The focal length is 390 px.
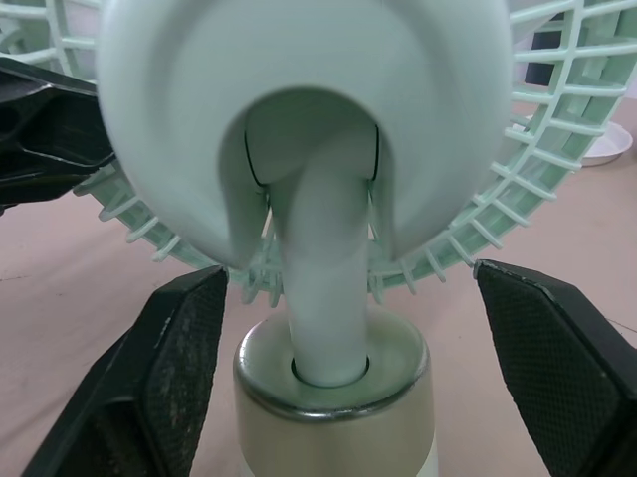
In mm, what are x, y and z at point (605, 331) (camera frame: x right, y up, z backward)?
(46, -14, -62)

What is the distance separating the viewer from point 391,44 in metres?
0.047

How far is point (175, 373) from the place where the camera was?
6.4 centimetres

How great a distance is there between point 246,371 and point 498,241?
0.249 feet

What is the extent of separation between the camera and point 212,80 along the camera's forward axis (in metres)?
0.050

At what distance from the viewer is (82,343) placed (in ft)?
0.794

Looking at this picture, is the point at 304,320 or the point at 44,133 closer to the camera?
the point at 44,133

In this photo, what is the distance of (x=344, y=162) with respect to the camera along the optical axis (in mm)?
65

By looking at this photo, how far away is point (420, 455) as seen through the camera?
110 mm

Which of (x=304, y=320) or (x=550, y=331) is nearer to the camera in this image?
(x=550, y=331)

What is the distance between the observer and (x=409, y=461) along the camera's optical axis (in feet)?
0.347

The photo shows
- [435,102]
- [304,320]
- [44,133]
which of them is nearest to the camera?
[435,102]

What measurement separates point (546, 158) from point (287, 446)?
95mm

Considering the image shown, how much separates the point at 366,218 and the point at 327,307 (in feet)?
0.076

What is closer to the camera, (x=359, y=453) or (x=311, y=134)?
(x=311, y=134)

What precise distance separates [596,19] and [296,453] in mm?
118

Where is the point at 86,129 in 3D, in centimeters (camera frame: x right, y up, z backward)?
(-4.4, 2.1, -7.3)

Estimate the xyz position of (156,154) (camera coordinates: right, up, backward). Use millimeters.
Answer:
(-22, 12, -54)

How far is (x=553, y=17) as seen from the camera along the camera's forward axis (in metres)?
0.077

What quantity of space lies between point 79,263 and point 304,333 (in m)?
0.280

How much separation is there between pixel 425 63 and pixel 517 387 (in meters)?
0.067

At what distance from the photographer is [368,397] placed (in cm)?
10.0

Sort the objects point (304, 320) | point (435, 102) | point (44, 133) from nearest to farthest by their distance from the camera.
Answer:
point (435, 102) < point (44, 133) < point (304, 320)
